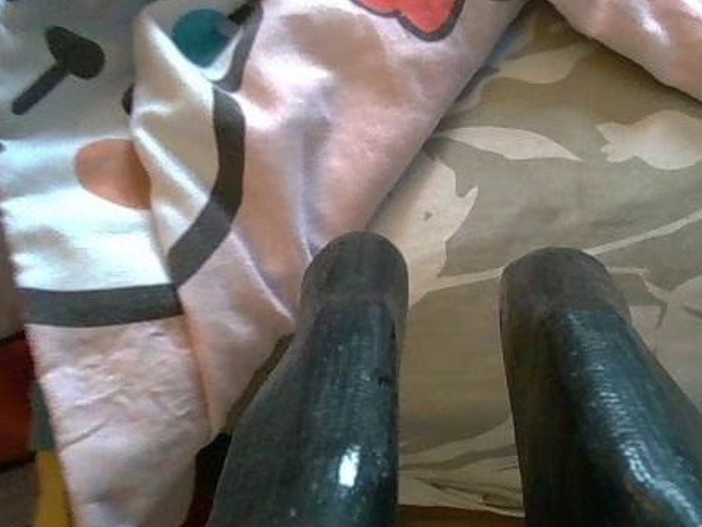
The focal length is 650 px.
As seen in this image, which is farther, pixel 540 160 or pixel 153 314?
pixel 540 160

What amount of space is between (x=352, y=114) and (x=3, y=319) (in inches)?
5.25

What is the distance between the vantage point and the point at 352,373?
0.064m

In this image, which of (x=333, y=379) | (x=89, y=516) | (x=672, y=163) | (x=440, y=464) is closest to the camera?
(x=333, y=379)

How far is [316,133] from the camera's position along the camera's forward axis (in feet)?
0.678

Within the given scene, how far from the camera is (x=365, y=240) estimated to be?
103 mm

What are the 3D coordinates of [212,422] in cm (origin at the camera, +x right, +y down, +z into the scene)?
(-4.3, 4.9, 20.1)

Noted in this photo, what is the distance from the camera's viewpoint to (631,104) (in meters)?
0.217

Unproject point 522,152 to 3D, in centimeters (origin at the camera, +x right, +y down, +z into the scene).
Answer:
(6.2, -4.0, 22.4)

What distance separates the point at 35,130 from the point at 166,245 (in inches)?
2.33

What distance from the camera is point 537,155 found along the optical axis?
0.222 metres

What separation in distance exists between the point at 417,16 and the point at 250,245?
9.8 cm

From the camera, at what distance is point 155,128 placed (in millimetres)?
203

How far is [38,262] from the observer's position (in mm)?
189

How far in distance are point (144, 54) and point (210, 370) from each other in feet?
0.343

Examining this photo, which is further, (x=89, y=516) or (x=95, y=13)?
(x=95, y=13)

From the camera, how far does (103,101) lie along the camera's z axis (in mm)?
211

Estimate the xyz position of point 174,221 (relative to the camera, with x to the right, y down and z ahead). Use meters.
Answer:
(-0.054, -0.013, 0.196)

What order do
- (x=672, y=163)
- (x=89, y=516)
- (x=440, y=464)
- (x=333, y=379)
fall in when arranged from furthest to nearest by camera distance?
(x=440, y=464), (x=672, y=163), (x=89, y=516), (x=333, y=379)

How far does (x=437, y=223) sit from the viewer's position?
22.5 centimetres

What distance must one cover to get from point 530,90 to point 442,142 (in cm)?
3.9

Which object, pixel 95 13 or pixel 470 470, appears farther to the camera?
pixel 470 470

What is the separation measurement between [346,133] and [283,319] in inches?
2.54
